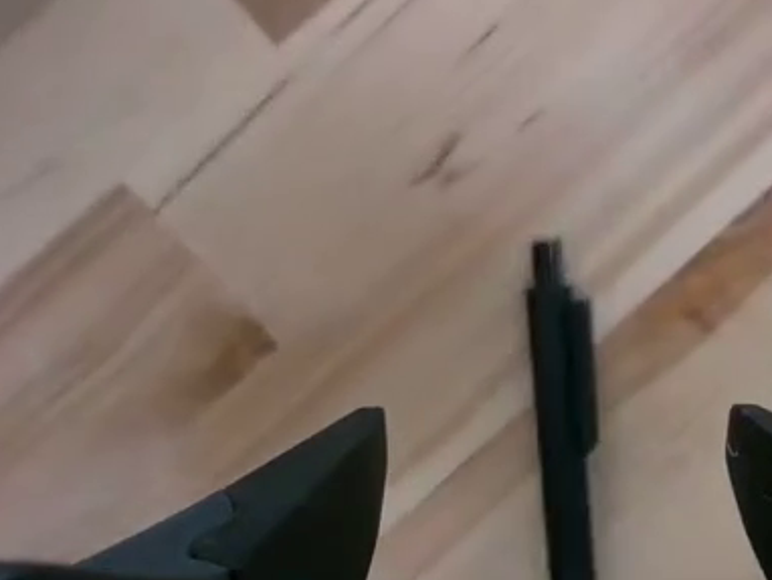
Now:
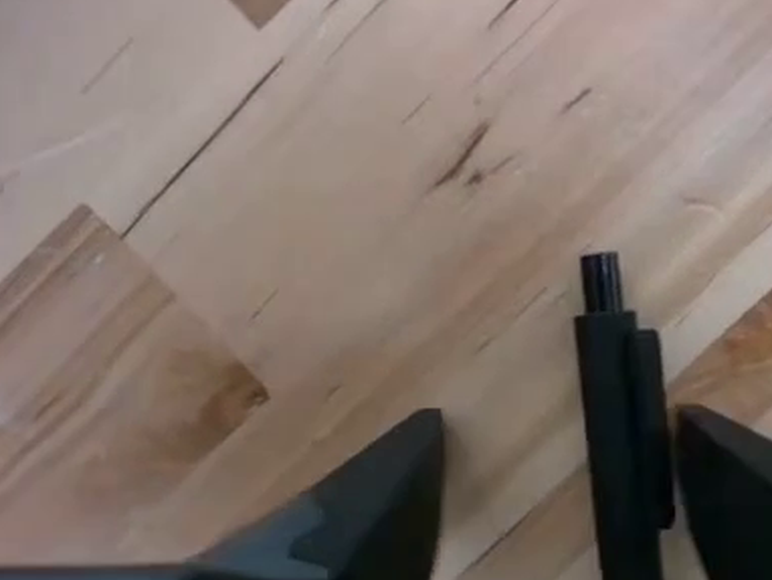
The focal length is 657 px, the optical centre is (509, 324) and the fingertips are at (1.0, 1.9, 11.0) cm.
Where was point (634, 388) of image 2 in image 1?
[570, 347]
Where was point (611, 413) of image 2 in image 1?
[552, 366]
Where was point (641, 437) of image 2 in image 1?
[577, 381]
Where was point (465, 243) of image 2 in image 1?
[439, 229]
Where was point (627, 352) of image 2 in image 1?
[565, 320]
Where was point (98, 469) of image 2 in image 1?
[126, 406]
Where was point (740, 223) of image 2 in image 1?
[655, 221]
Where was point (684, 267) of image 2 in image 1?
[612, 253]
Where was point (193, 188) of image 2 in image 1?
[215, 175]
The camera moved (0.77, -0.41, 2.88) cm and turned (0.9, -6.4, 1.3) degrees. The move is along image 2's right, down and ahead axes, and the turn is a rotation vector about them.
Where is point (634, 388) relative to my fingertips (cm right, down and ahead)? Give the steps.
In image 1: (570, 347)
Lens distortion: small
Without the rotation = (570, 347) rotated by (-0.9, 6.4, -1.3) degrees = (646, 356)
Disparity in y = 356 − 388 = -32 px
Pixels from centre = 356 − 324 = 32 px
Depth = (focal length × move down − pixels from centre × move ahead) / disparity = (657 × (-0.41) − 32 × 2.88) / (-32) = (-269.37 − 92.16) / (-32) = -361.53 / (-32) = 11.3 cm
Right of the camera = (x − centre x) × depth / focal length = (634 − 509) × 11.3 / 657 = 2.1 cm
Down from the camera = (y − centre y) × depth / focal length = (388 − 324) × 11.3 / 657 = 1.1 cm
From the fingertips = (right, down, depth) − fingertips = (2.1, 1.1, 11.3) − (1.0, 1.9, 11.0) = (1.1, -0.8, 0.3) cm
Between the fingers? maybe
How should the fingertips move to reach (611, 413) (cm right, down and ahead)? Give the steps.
In image 1: (552, 366)
Lens distortion: small
Without the rotation = (552, 366) rotated by (-0.9, 6.4, -1.3) degrees = (628, 375)
Disparity in y = 375 − 413 = -38 px
Pixels from centre = 375 − 324 = 51 px
Depth = (focal length × move down − pixels from centre × move ahead) / disparity = (657 × (-0.41) − 51 × 2.88) / (-38) = (-269.37 − 146.88) / (-38) = -416.25 / (-38) = 11.0 cm
Right of the camera = (x − centre x) × depth / focal length = (611 − 509) × 11.0 / 657 = 1.7 cm
Down from the camera = (y − centre y) × depth / focal length = (413 − 324) × 11.0 / 657 = 1.5 cm
From the fingertips = (right, down, depth) − fingertips = (1.7, 1.5, 11.0) − (1.0, 1.9, 11.0) = (0.7, -0.4, 0.0) cm
Between the fingers? yes
